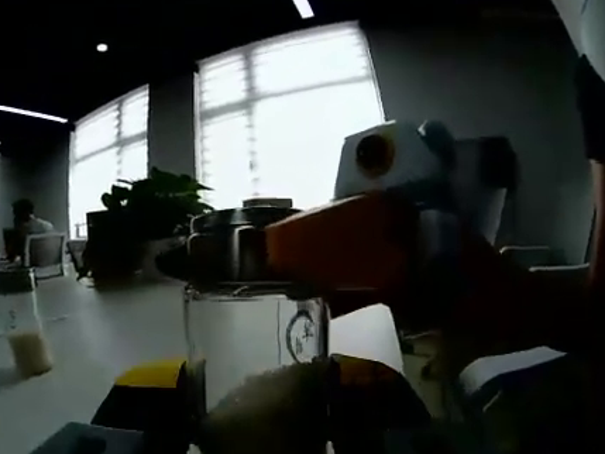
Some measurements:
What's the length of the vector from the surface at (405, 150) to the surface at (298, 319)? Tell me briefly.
They're about 0.13m apart.

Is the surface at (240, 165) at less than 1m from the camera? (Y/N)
N

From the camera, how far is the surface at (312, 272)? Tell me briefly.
Estimated at 0.06m.

